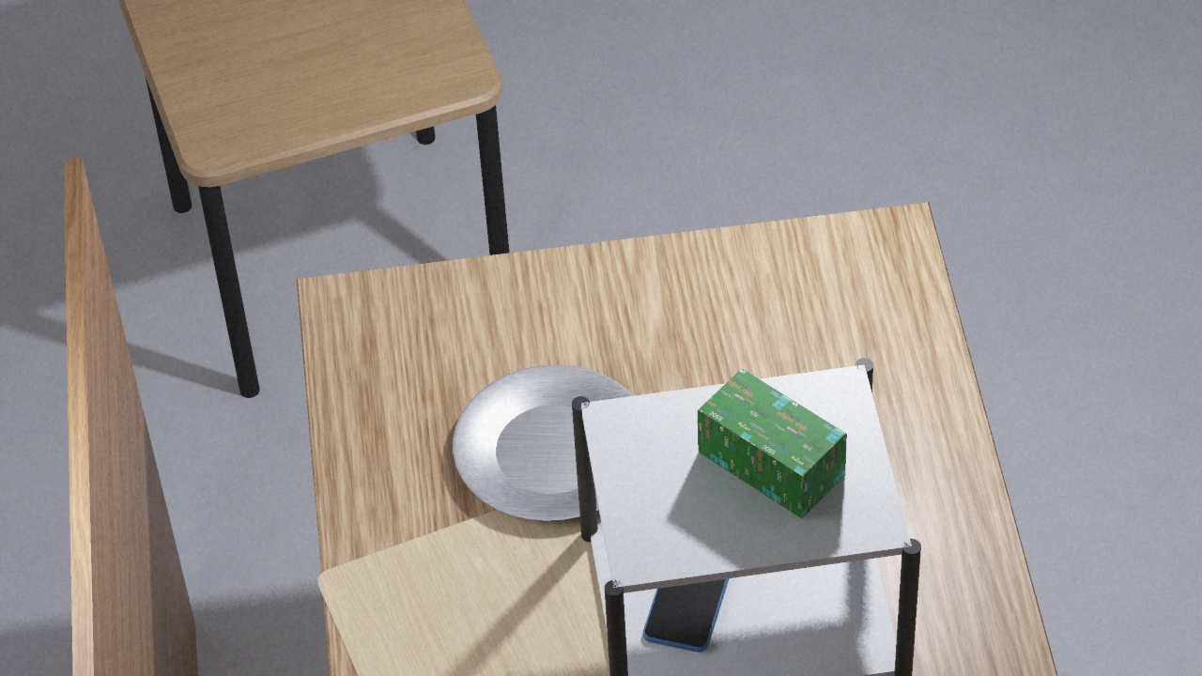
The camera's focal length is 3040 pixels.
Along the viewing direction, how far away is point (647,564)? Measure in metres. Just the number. 3.0
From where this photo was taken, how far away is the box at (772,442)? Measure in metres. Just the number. 3.0
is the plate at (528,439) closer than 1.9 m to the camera No
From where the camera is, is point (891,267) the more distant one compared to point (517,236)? No
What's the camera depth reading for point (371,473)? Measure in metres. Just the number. 3.3
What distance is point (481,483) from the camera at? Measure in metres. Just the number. 3.3
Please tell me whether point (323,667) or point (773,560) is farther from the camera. point (323,667)
